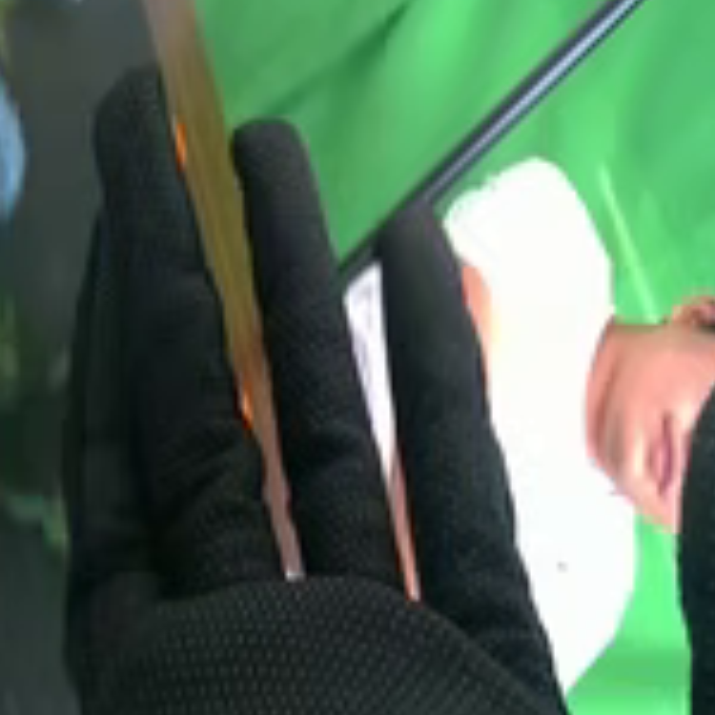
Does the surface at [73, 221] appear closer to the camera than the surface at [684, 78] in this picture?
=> Yes
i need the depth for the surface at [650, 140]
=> Around 118 cm
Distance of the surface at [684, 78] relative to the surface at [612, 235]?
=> Around 22 cm
